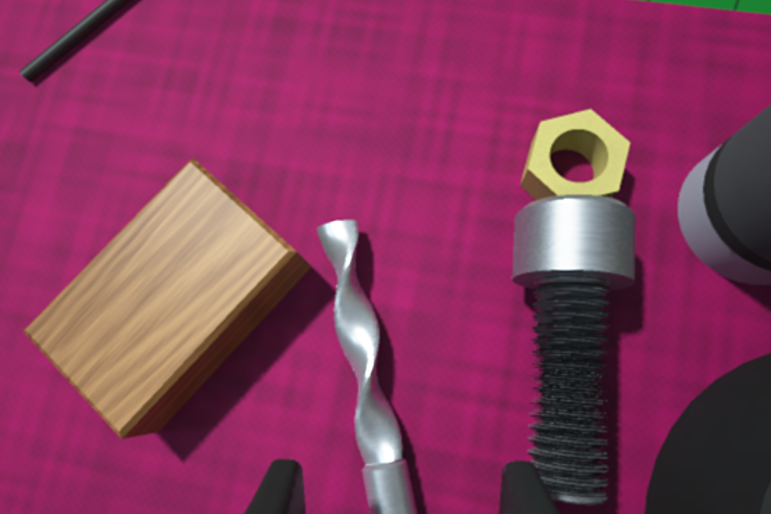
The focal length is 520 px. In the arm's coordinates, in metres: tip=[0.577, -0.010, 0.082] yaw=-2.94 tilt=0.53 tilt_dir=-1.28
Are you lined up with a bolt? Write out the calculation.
Bolt: at (571, 321)
Where the gripper would land: (408, 462)
Gap right in the picture ≈ 0.043 m
Gap up in the picture ≈ 0.038 m
Picture right, in the arm's axes = (cos(yaw), sin(yaw)) = (cos(-2.94), sin(-2.94)) = (-0.980, -0.200)
Picture up, in the arm's axes = (-sin(yaw), cos(yaw)) = (0.200, -0.980)
Move = gap right * picture right + gap up * picture up = 0.043 * (-0.980, -0.200) + 0.038 * (0.200, -0.980) = (-0.035, -0.046) m
New position = tip + move = (0.577, -0.010) + (-0.035, -0.046) = (0.542, -0.056) m
Length of the move = sqrt((-0.035)^2 + (-0.046)^2) = 0.058 m
Lined up (within 0.02 m)? 0.058 >= 0.02, so no
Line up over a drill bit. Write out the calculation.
Drill bit: at (378, 439)
Where the gripper would land: (408, 462)
Gap right in the picture ≈ -0.008 m
Gap up in the picture ≈ 0.008 m
Picture right, in the arm's axes = (cos(yaw), sin(yaw)) = (cos(-2.94), sin(-2.94)) = (-0.980, -0.200)
Picture up, in the arm's axes = (-sin(yaw), cos(yaw)) = (0.200, -0.980)
Move = gap right * picture right + gap up * picture up = -0.008 * (-0.980, -0.200) + 0.008 * (0.200, -0.980) = (0.009, -0.006) m
New position = tip + move = (0.577, -0.010) + (0.009, -0.006) = (0.586, -0.016) m
Length of the move = sqrt(0.009^2 + (-0.006)^2) = 0.011 m
Lined up before the move (within 0.02 m)? 0.011 < 0.02, so yes
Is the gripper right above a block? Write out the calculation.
Block: at (166, 302)
Where the gripper would land: (408, 462)
Gap right in the picture ≈ -0.066 m
Gap up in the picture ≈ 0.044 m
Picture right, in the arm's axes = (cos(yaw), sin(yaw)) = (cos(-2.94), sin(-2.94)) = (-0.980, -0.200)
Picture up, in the arm's axes = (-sin(yaw), cos(yaw)) = (0.200, -0.980)
Move = gap right * picture right + gap up * picture up = -0.066 * (-0.980, -0.200) + 0.044 * (0.200, -0.980) = (0.073, -0.030) m
New position = tip + move = (0.577, -0.010) + (0.073, -0.030) = (0.650, -0.040) m
Length of the move = sqrt(0.073^2 + (-0.030)^2) = 0.079 m
Lined up (within 0.02 m)? 0.079 >= 0.02, so no
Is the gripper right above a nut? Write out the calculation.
Nut: at (581, 141)
Where the gripper would land: (408, 462)
Gap right in the picture ≈ 0.052 m
Gap up in the picture ≈ 0.095 m
Picture right, in the arm's axes = (cos(yaw), sin(yaw)) = (cos(-2.94), sin(-2.94)) = (-0.980, -0.200)
Picture up, in the arm's axes = (-sin(yaw), cos(yaw)) = (0.200, -0.980)
Move = gap right * picture right + gap up * picture up = 0.052 * (-0.980, -0.200) + 0.095 * (0.200, -0.980) = (-0.032, -0.104) m
New position = tip + move = (0.577, -0.010) + (-0.032, -0.104) = (0.545, -0.114) m
Length of the move = sqrt((-0.032)^2 + (-0.104)^2) = 0.109 m
Lined up (within 0.02 m)? 0.109 >= 0.02, so no
